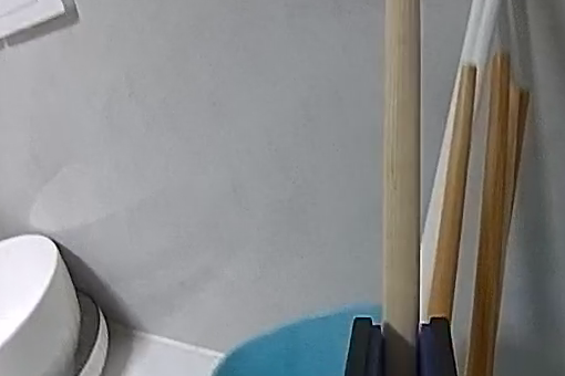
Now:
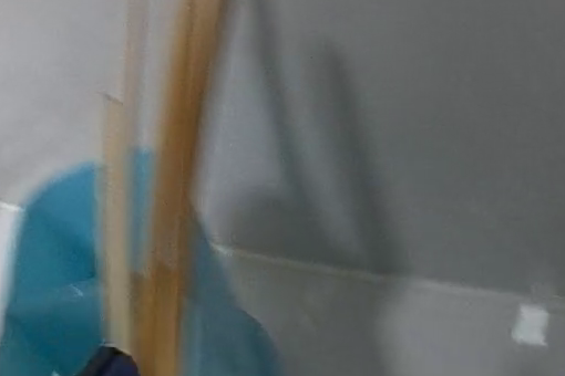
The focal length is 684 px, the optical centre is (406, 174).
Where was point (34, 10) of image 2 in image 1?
[205, 121]
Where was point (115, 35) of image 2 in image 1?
[314, 153]
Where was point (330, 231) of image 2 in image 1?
out of view
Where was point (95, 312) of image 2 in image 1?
out of view
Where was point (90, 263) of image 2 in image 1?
out of view
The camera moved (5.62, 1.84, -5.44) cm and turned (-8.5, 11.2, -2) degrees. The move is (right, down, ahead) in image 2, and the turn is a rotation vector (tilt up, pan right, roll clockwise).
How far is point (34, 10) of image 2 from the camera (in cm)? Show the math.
In image 1: (205, 121)
Lens distortion: too large to triangulate
Depth by eye: about 32.3 cm
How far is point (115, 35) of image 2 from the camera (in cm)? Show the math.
In image 1: (314, 153)
Lens distortion: too large to triangulate
Depth by eye: about 31.6 cm
